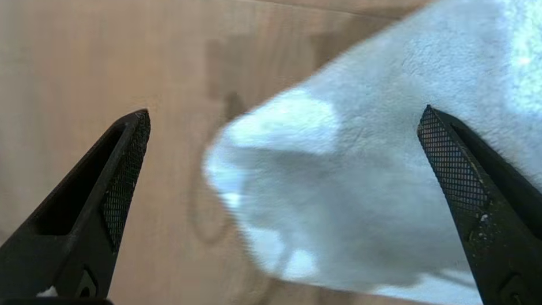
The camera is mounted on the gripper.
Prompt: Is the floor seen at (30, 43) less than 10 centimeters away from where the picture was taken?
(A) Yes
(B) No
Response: (B)

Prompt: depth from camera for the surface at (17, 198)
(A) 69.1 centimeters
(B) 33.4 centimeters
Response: (B)

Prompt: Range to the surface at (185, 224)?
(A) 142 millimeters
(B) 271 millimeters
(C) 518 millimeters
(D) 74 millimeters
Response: (B)

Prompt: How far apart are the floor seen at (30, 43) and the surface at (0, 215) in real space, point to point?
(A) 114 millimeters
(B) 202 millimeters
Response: (B)

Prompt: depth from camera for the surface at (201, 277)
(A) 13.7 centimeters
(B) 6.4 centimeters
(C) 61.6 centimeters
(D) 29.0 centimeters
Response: (D)

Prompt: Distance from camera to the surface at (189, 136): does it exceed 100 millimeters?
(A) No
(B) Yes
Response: (B)

